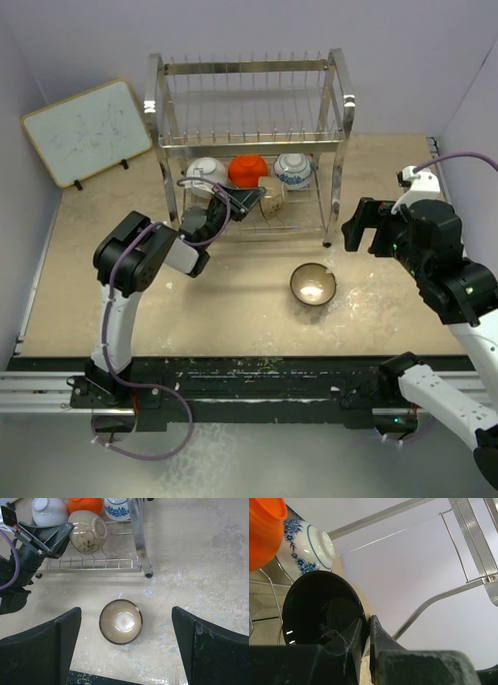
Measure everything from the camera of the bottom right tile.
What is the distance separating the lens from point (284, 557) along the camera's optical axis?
0.201 meters

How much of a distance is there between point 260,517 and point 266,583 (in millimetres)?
139

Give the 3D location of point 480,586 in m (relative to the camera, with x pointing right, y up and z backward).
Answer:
(0.461, 0.026, -0.658)

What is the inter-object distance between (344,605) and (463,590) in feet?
0.728

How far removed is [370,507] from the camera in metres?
0.522

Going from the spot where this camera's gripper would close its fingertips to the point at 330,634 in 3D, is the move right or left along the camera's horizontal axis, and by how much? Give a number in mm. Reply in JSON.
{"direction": "left", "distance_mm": 46}

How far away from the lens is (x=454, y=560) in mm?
692

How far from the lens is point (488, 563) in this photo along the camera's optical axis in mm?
267

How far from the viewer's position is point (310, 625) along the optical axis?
176 mm

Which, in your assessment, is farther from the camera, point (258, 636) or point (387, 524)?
point (387, 524)

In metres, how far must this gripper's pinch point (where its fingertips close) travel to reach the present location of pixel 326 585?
0.056

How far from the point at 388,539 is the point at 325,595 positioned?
2.119 ft

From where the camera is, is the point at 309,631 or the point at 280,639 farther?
the point at 280,639

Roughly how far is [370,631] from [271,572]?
0.774 ft

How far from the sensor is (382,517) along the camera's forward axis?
0.308 metres

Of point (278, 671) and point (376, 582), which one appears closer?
point (278, 671)

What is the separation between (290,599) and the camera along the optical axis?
0.154 meters

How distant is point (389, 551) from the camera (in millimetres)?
742

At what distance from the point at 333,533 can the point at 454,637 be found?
63.4cm

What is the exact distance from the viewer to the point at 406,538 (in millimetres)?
738

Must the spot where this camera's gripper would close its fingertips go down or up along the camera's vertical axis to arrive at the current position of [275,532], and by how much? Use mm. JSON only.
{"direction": "up", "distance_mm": 81}

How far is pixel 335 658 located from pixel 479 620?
2.502 ft

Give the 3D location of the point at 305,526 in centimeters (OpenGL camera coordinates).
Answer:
(-10.4, 10.0, -22.5)

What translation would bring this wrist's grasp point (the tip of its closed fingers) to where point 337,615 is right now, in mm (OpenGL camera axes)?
(-37, -2, -33)

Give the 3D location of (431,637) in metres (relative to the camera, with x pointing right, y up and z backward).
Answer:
(0.247, -0.197, -0.667)

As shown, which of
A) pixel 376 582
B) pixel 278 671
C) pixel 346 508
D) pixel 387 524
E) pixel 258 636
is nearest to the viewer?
pixel 278 671

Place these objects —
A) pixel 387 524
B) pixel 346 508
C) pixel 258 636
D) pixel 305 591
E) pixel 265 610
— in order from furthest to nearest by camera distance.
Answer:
pixel 387 524
pixel 346 508
pixel 265 610
pixel 258 636
pixel 305 591
